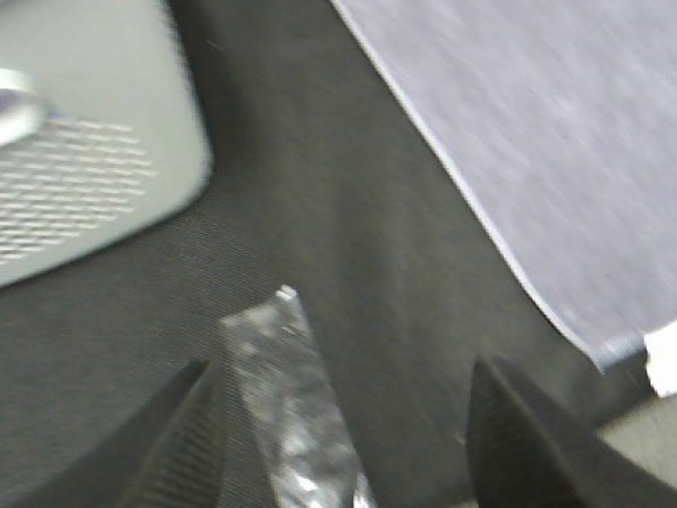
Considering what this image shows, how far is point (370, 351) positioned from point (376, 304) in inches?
1.05

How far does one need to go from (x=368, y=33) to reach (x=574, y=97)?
0.144 meters

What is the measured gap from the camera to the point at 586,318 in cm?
35.8

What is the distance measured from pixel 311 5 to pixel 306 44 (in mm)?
35

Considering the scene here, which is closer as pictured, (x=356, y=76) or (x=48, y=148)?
(x=48, y=148)

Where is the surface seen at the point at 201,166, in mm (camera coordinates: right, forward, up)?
(-80, 381, 51)

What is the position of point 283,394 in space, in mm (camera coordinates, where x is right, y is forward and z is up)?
(-29, 350, -75)

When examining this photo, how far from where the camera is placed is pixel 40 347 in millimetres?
367

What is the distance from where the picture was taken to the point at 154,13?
279mm

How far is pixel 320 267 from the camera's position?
37.8cm

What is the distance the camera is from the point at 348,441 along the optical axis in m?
0.338

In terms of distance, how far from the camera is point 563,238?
0.378m

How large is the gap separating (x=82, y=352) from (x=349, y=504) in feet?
0.545

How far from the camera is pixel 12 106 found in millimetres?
270

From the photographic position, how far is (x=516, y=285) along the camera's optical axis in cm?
36.9

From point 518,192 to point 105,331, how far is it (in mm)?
253

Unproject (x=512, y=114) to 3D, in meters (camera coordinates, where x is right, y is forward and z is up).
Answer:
(0.111, 0.415, 0.089)

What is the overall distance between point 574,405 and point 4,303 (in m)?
0.319

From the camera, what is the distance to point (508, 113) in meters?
0.415
